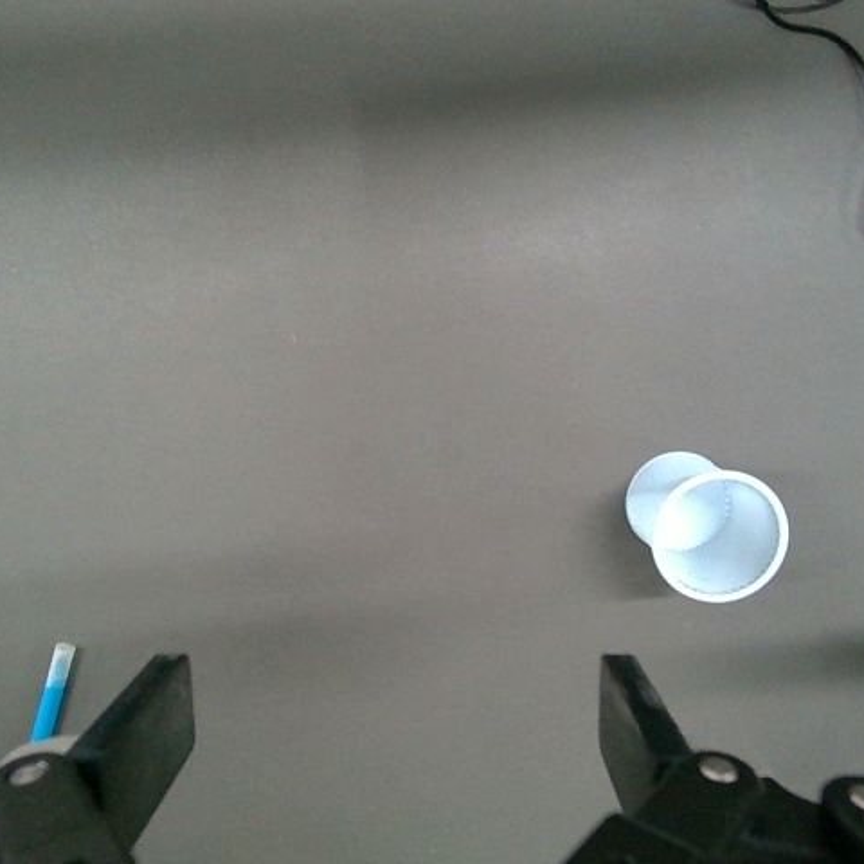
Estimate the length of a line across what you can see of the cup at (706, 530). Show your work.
Actual size ≈ 11.9 cm
Endpoints: (627, 499), (782, 561)
Apparent size = √((782 - 627)² + (561 - 499)²) = 167 px
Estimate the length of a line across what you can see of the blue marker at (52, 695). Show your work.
Actual size ≈ 8.8 cm
Endpoints: (40, 741), (67, 644)
Apparent size = √((67 - 40)² + (741 - 644)²) = 101 px
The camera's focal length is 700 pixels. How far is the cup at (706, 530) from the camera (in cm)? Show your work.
Distance from the camera = focal length · actual size / apparent size = 700 · 11.9 / 167 = 49.9 cm
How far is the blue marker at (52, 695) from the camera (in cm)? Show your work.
Distance from the camera = focal length · actual size / apparent size = 700 · 8.8 / 101 = 61.0 cm
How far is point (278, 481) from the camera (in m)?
0.557
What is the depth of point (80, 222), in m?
0.531
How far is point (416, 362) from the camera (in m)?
0.542
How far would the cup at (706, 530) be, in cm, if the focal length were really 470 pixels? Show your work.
Distance from the camera = focal length · actual size / apparent size = 470 · 11.9 / 167 = 33.5 cm
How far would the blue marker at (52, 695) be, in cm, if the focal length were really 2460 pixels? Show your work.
Distance from the camera = focal length · actual size / apparent size = 2460 · 8.8 / 101 = 214.3 cm
